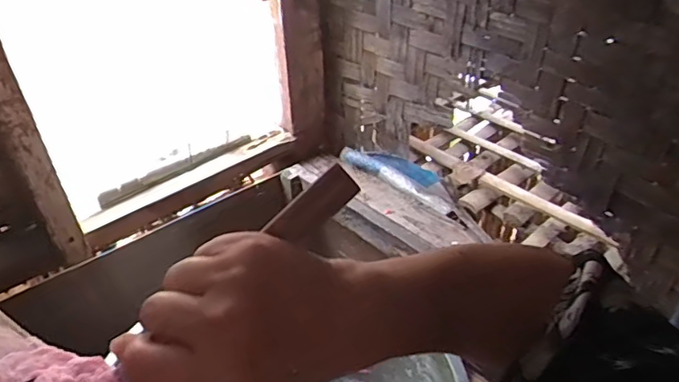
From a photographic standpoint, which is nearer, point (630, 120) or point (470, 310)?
point (470, 310)

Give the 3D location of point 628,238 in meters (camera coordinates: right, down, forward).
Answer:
(0.378, 0.062, 0.698)

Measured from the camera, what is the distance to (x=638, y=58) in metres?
0.57

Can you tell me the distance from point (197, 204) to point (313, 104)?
30.1 cm

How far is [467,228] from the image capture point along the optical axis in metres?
0.89

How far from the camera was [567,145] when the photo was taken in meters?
0.74

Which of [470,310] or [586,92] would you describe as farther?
[586,92]

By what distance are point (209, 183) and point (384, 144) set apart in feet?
1.15

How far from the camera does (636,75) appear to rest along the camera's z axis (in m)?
0.58

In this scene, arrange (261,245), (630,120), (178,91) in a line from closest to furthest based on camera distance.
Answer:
(261,245) < (630,120) < (178,91)

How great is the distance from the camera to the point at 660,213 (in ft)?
2.18

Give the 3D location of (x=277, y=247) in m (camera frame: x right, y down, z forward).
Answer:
(-0.030, 0.027, 0.256)

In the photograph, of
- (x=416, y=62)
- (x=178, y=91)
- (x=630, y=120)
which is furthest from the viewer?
(x=178, y=91)

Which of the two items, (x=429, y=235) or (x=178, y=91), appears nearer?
(x=429, y=235)

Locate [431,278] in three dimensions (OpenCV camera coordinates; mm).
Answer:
(54, 51, 313)

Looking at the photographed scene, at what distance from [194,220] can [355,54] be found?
0.41m

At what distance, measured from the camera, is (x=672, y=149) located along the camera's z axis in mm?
606

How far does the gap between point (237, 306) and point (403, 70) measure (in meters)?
0.74

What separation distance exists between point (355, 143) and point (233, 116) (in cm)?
24.7

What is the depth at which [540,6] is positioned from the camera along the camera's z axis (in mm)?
666

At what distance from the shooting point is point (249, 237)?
0.847ft

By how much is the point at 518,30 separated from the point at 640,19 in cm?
16.4

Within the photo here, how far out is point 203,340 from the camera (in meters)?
0.23
